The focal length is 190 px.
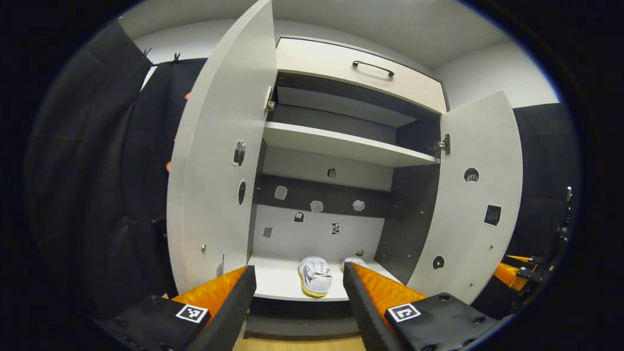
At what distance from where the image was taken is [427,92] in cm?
42.3

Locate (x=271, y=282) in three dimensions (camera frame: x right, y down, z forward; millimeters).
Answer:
(-108, 337, 427)

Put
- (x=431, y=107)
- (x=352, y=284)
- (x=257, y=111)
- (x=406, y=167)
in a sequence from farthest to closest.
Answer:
(x=406, y=167) > (x=431, y=107) > (x=257, y=111) > (x=352, y=284)

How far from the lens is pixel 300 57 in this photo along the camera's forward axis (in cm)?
37.9

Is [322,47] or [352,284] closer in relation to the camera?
[352,284]

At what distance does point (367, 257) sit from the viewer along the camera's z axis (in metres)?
0.699

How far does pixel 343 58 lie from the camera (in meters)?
0.393

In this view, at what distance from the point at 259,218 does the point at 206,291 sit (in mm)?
569

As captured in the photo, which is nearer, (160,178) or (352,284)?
(352,284)

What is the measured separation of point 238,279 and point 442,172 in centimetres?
54.6

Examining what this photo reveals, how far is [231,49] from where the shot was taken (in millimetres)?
120

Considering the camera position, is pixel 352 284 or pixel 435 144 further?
pixel 435 144

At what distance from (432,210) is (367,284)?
0.467 meters

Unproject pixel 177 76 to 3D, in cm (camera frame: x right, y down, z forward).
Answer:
(-69.7, -61.8, 65.4)

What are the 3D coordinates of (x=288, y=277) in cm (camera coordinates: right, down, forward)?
(-6.5, 34.6, 47.4)

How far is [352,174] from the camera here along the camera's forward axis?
2.233ft

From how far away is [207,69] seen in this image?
0.362ft

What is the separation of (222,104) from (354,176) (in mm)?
592

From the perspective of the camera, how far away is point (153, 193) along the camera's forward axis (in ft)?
1.999

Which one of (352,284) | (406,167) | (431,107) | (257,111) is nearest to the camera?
(352,284)

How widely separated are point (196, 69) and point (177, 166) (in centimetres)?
99.9

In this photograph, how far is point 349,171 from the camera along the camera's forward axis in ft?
2.227

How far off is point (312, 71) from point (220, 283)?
471mm
